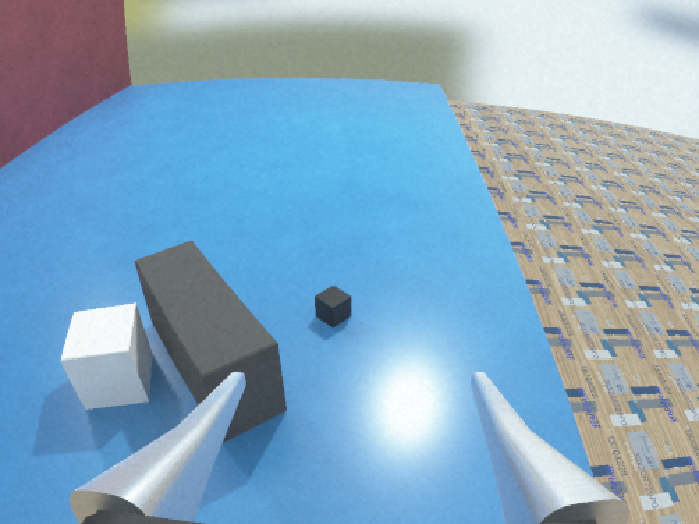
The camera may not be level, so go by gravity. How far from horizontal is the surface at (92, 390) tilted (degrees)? 90°.
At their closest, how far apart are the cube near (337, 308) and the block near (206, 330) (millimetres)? 64 mm.
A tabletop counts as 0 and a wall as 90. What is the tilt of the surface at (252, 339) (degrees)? 0°.
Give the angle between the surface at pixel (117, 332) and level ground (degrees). 0°.
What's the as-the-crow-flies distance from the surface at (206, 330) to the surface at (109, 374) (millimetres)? 74 mm.
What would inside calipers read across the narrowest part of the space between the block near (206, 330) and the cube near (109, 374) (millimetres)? 10 mm.
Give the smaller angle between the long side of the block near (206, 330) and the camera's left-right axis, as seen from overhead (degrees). 54°.
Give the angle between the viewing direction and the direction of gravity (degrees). 56°.
